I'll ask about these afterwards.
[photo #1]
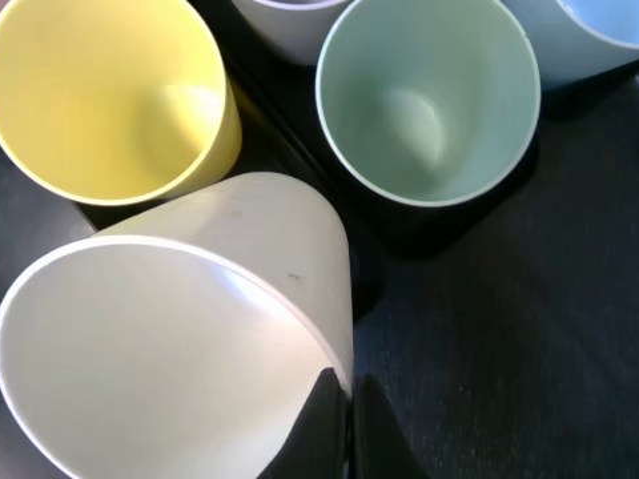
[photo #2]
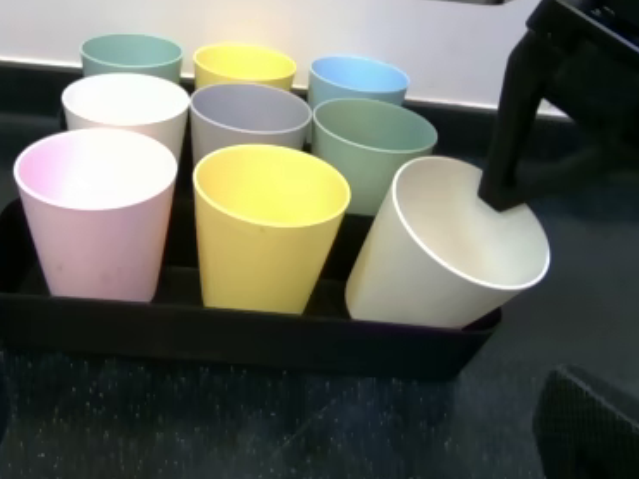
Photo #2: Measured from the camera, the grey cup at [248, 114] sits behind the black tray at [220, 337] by 9.6 centimetres.
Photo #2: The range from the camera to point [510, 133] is 23.9 centimetres.
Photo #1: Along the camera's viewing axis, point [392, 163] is 22.2 centimetres out.
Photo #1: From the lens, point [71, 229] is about 23.3 centimetres away.
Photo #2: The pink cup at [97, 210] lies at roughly 22.8 centimetres from the camera.
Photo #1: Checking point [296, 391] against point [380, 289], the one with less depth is point [296, 391].
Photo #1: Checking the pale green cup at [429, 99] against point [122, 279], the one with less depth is point [122, 279].
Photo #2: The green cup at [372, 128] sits 38.2 centimetres from the camera.
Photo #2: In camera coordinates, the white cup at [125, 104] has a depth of 34.1 centimetres.
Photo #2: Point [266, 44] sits 50.8 centimetres from the camera.
